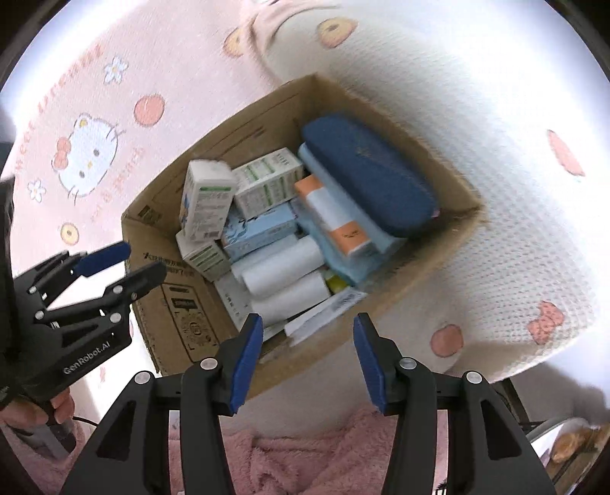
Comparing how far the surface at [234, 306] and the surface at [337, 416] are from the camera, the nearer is the surface at [337, 416].
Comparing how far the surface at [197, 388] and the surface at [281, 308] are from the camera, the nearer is the surface at [197, 388].
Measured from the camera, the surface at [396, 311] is 28 centimetres away.
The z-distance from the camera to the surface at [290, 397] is 27 centimetres.
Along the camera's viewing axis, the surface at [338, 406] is 25 centimetres out.
